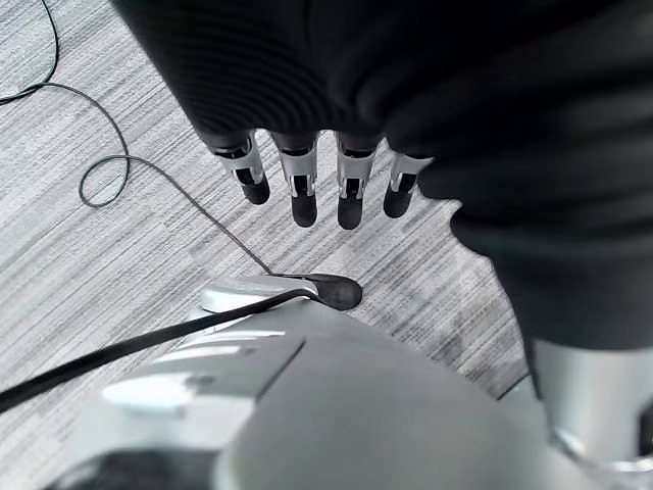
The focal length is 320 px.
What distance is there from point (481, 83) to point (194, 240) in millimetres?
553

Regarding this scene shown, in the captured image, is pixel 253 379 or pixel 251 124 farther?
pixel 253 379

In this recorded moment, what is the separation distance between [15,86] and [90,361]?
0.695 meters

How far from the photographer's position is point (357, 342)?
0.574 feet

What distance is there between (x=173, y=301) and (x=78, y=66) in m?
0.442

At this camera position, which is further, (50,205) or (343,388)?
(50,205)

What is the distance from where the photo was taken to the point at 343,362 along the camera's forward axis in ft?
0.497

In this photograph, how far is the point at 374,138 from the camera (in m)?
0.124

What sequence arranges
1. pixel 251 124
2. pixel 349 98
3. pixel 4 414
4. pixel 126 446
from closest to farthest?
1. pixel 349 98
2. pixel 251 124
3. pixel 126 446
4. pixel 4 414

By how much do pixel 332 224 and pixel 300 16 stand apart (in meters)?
0.497

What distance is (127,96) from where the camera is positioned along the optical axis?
55.0 centimetres

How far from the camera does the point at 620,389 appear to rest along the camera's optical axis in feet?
0.284

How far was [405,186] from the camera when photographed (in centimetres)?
18.1

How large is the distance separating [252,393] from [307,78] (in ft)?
0.379

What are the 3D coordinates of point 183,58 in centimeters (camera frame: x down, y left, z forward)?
(-4.0, 2.9, 6.2)

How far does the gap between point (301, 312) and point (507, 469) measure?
5.78 inches

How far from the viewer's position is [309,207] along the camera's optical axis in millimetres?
209

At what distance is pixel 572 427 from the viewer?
0.332 feet

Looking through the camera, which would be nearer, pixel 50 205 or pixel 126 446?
pixel 126 446

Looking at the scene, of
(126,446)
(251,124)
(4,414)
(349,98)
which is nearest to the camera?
(349,98)

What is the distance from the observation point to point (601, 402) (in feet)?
0.299

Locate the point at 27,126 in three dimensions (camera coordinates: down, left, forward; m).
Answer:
(-0.233, 0.523, 0.540)

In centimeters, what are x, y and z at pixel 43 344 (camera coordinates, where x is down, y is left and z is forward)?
(13.4, 47.3, 51.9)
